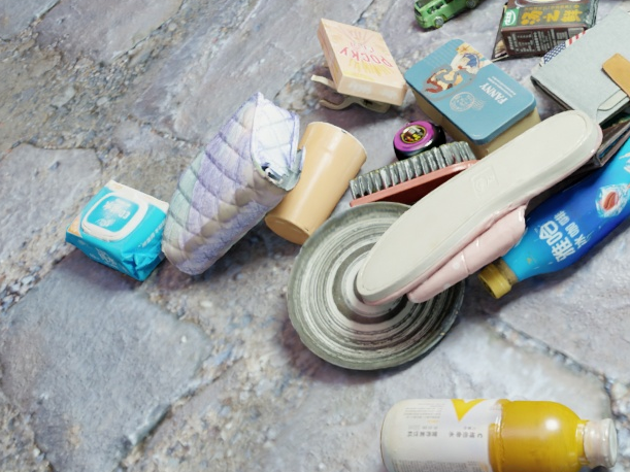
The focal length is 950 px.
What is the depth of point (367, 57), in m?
1.150
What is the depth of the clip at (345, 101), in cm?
116.1
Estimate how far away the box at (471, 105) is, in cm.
106.4
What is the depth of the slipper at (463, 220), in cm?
88.8
